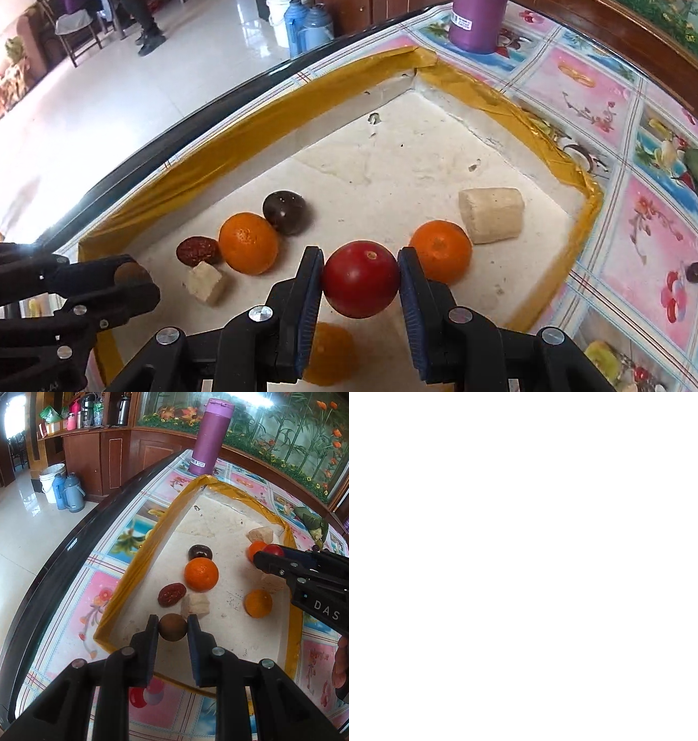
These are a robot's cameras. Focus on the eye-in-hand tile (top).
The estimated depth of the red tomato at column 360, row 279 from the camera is 10.3 cm.
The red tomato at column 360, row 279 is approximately 2.9 cm in width.
